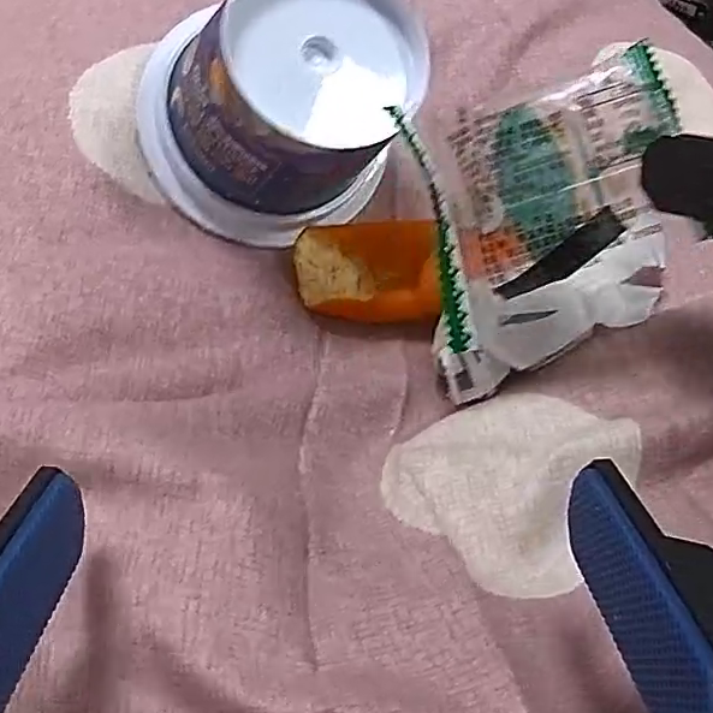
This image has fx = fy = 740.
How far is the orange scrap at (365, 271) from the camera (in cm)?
24.7
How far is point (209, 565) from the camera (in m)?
0.13
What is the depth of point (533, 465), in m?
0.17
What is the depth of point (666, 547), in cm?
8.6
